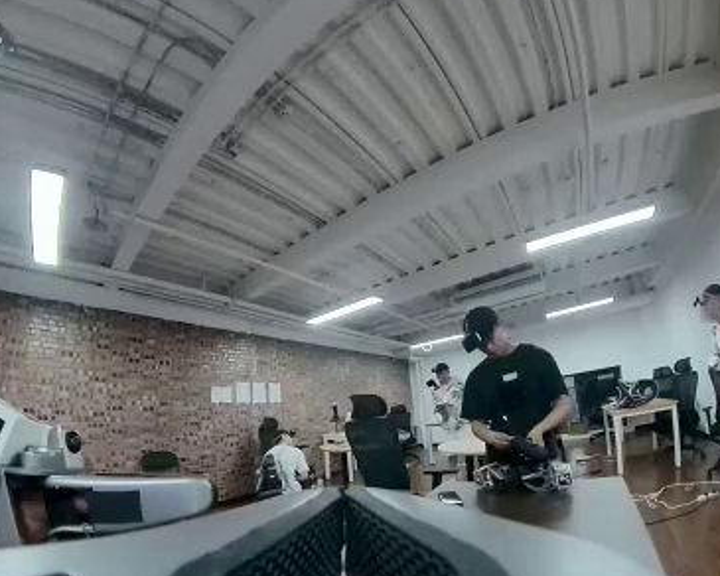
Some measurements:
Operator: depth from camera for the surface at [509, 121]
A rough figure will do. Say it as you would aloud.
Robot: Two hundred six centimetres.
Operator: Camera distance of the surface at [419, 281]? A rough figure will do. Say it as you would aloud.
Robot: Four hundred twenty-five centimetres.
Operator: Tell me which of the surface at [369, 144] and the surface at [113, 531] is more distant from the lens.
Robot: The surface at [369, 144].
